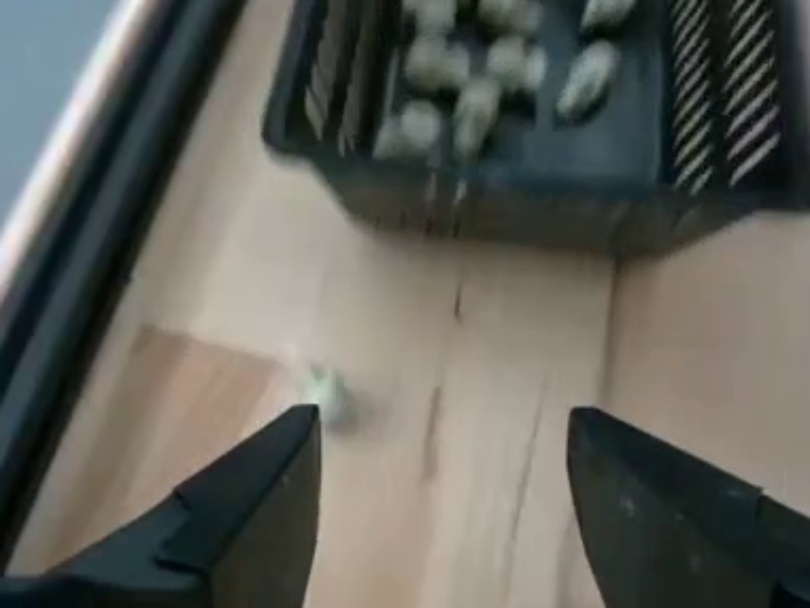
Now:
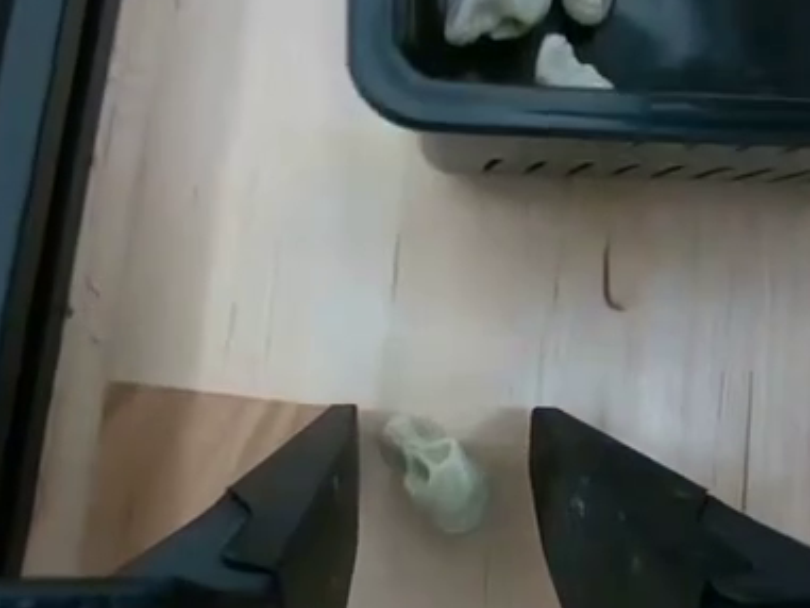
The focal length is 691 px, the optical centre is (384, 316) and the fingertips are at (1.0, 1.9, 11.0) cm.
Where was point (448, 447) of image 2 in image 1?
[334, 386]
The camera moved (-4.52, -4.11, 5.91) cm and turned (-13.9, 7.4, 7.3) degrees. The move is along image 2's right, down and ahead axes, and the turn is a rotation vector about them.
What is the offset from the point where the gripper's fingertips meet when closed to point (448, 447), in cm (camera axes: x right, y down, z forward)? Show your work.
In image 1: (334, 386)
Lens distortion: small
With the camera's turn undone = (334, 386) rotated by (13.9, -7.4, -7.3) degrees = (241, 229)
Parallax in y = 229 - 447 = -218 px
Pixels from centre = 229 - 316 = -87 px
Depth = (focal length × move down - pixels from centre × move ahead) / parallax = (691 × (-4.11) - (-87) × 5.91) / (-218) = (-2840.01 - (-514.17)) / (-218) = -2325.84 / (-218) = 10.7 cm
Right of the camera = (x - centre x) × depth / focal length = (448 - 384) × 10.7 / 691 = 1.0 cm
Down from the camera = (y - centre y) × depth / focal length = (447 - 316) × 10.7 / 691 = 2.0 cm
From the fingertips = (right, down, depth) - fingertips = (1.0, 2.0, 10.7) - (1.0, 1.9, 11.0) = (0.0, 0.1, -0.3) cm
Between the fingers? yes
